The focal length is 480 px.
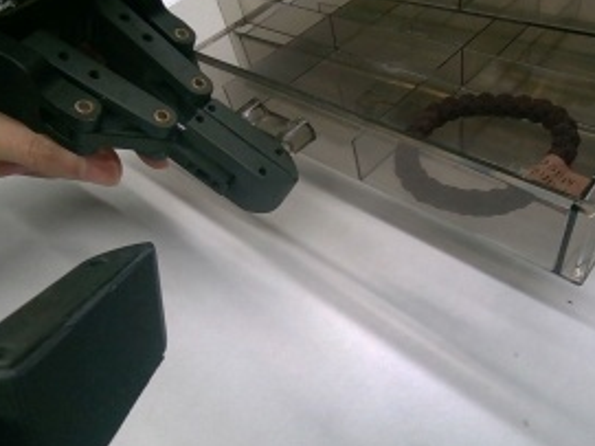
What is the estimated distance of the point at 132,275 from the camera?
7.6 centimetres

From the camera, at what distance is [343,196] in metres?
0.222

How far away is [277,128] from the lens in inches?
7.38

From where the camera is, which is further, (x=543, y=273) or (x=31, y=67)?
(x=543, y=273)

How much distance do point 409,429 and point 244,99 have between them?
5.41 inches

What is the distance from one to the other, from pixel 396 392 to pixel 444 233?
7.0 centimetres

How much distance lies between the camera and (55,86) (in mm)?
153

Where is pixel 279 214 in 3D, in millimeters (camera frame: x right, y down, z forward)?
(-7, -4, 226)

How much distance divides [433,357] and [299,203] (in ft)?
0.320

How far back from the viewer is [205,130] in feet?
0.539

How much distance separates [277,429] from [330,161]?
100 millimetres

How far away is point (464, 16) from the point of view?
0.169 meters

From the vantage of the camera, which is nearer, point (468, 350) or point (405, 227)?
point (468, 350)

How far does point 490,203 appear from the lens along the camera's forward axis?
0.141 metres

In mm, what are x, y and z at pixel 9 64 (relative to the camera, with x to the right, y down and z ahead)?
(-82, -46, 147)

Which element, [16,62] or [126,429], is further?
[126,429]

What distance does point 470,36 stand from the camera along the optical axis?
0.566ft

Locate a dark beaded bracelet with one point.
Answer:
(499,124)
